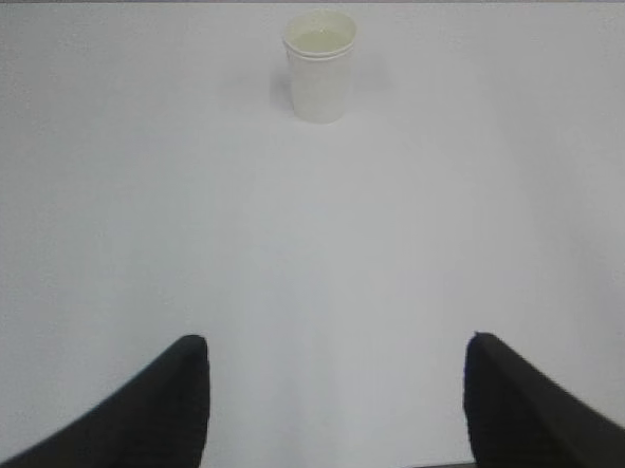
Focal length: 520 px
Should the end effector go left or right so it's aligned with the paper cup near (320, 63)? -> The paper cup near (320, 63)? left.
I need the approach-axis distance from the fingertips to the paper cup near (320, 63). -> 39.0 cm.
